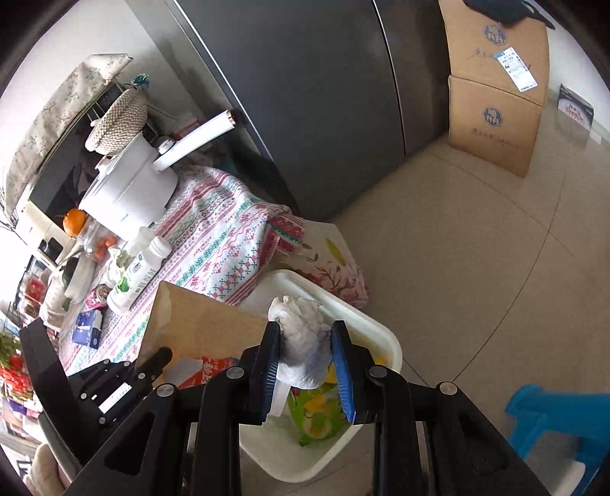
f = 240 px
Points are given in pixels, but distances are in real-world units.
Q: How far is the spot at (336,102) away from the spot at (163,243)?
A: 0.456 metres
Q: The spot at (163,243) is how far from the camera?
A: 0.343 metres
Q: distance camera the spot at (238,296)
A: 0.291 metres
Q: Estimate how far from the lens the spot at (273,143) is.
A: 0.421 metres
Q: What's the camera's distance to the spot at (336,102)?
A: 0.424 metres
